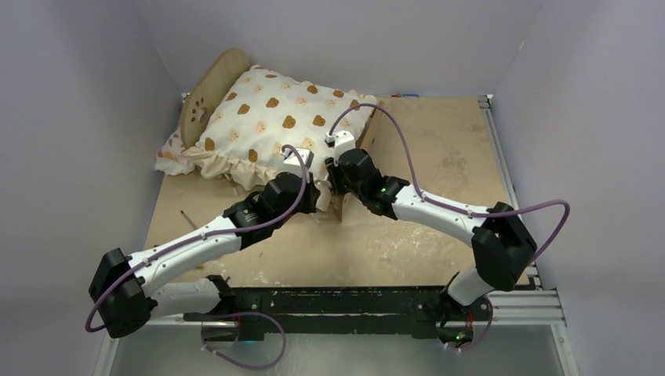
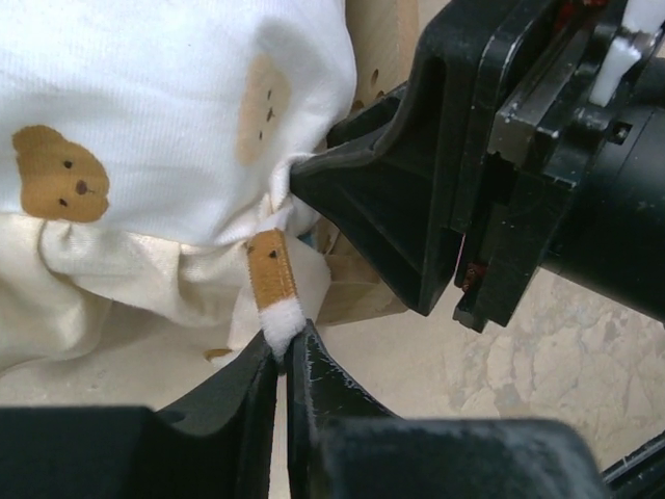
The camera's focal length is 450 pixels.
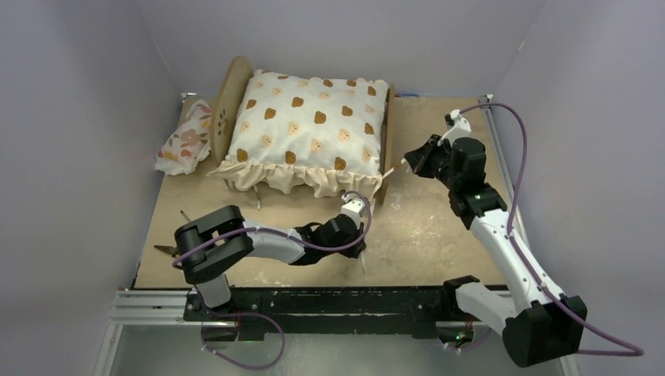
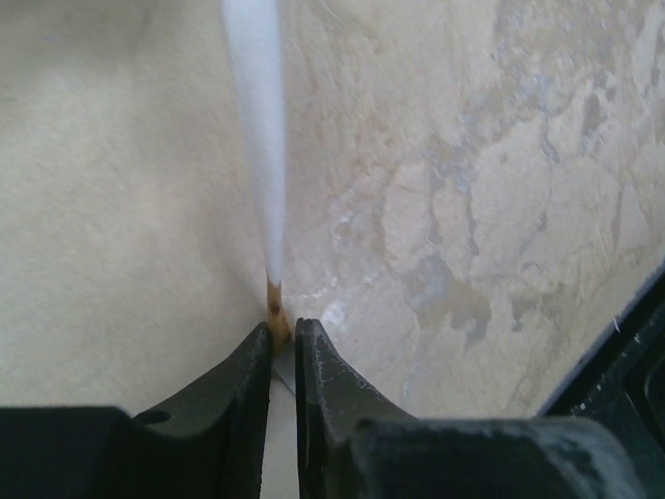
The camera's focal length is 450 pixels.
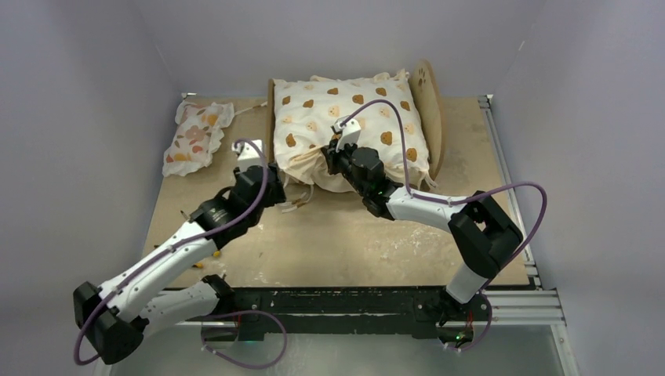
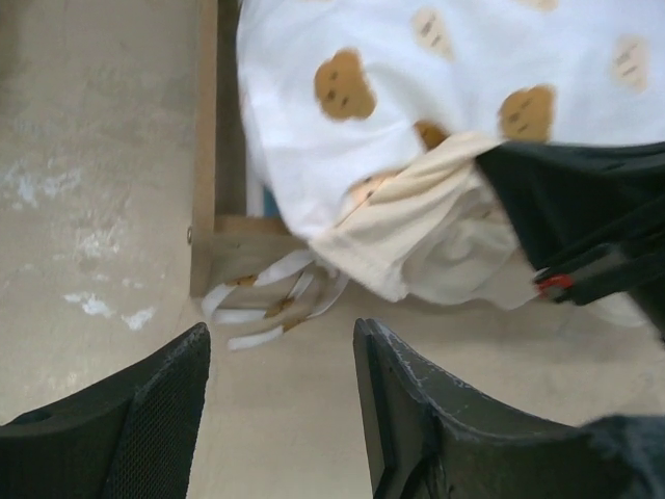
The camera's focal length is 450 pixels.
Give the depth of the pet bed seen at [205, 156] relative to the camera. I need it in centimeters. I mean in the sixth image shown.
25.6cm
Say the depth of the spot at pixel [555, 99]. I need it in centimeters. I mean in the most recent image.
29.3cm
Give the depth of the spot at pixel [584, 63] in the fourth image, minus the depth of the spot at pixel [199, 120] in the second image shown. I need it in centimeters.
7.6cm
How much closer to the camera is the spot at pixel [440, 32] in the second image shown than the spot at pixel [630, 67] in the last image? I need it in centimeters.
21.7cm
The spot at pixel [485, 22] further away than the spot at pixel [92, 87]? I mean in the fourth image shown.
yes
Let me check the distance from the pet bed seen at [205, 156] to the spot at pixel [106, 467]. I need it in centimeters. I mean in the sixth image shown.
21.1cm
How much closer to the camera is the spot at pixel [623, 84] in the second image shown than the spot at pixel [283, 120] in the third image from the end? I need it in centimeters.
7.4cm
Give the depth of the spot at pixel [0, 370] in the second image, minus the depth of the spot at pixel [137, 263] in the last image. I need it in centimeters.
-19.7cm
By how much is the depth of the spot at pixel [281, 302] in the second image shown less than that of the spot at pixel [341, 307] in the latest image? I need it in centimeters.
29.1cm
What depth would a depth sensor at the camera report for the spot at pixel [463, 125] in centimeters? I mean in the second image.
9.2cm
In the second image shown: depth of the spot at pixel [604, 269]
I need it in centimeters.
12.1cm
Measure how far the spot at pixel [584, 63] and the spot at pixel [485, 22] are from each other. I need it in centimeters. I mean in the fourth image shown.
6.4cm
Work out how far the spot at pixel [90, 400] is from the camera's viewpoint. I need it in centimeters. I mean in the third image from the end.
12.7cm
